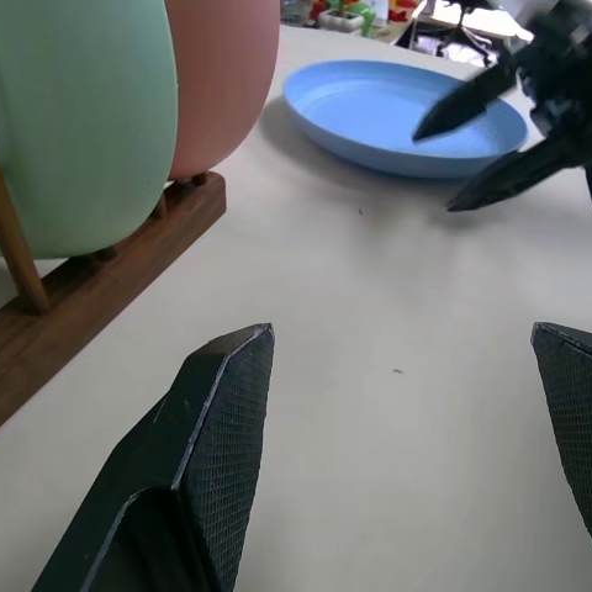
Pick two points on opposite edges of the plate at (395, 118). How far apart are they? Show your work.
Real size ~ 18.4 cm
Opposite edges: (285, 96), (522, 144)
Size in pixels = sqrt((522 - 285)**2 + (144 - 96)**2) = 242 px
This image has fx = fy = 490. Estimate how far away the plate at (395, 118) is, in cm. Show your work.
Distance from the camera = focal length * real size / size in pixels = 490 * 18.4 / 242 = 37.3 cm
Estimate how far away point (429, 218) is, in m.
0.304
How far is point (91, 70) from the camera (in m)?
0.129
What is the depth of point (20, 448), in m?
0.158
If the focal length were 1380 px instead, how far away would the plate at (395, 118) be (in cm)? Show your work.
Distance from the camera = focal length * real size / size in pixels = 1380 * 18.4 / 242 = 104.9 cm
